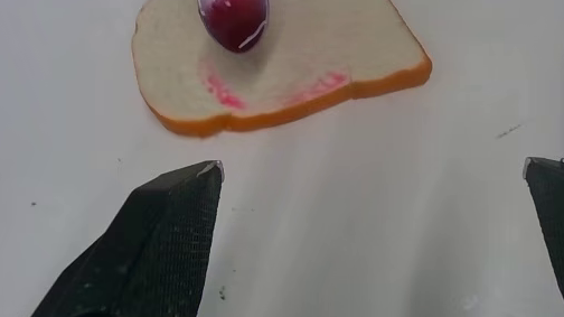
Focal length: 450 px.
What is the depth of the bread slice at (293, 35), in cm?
22.5
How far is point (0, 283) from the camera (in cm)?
17.3
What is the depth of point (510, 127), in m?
0.202
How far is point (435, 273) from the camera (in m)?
0.171
